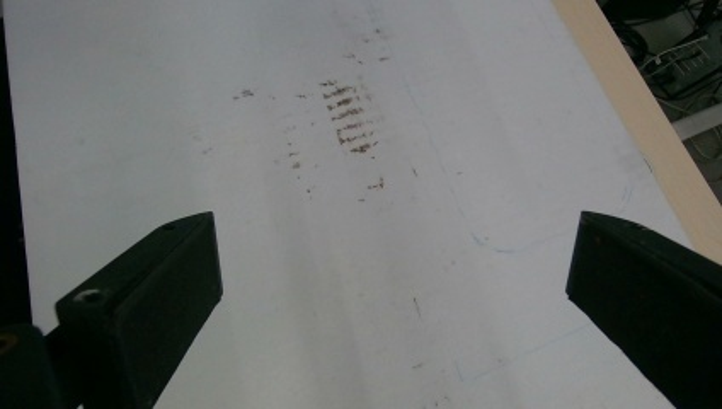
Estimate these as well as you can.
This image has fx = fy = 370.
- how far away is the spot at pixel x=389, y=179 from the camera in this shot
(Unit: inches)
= 11.8
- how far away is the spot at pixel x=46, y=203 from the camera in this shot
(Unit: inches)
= 9.8
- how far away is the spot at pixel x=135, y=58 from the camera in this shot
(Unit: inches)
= 11.5
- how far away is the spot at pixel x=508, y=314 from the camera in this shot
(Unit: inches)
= 11.1
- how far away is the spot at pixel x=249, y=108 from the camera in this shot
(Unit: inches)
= 11.7
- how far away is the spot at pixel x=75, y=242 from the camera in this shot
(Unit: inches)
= 9.6
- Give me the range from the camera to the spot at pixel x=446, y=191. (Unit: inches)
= 12.0
